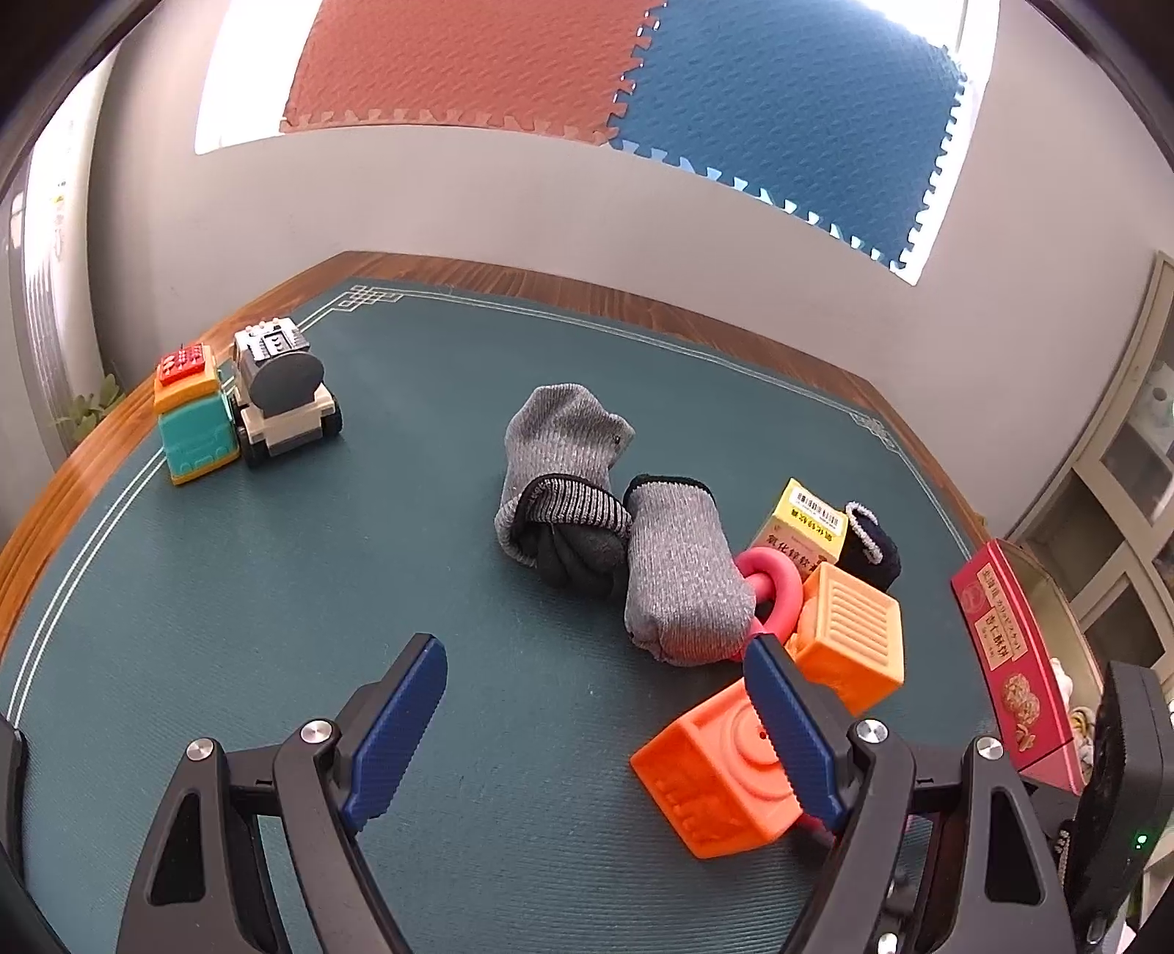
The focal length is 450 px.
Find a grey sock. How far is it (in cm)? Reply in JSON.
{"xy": [690, 604], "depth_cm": 16.4}
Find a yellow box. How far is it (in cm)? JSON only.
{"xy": [805, 528], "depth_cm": 22.0}
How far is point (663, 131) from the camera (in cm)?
49.8
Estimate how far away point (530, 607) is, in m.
0.207
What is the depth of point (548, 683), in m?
0.182
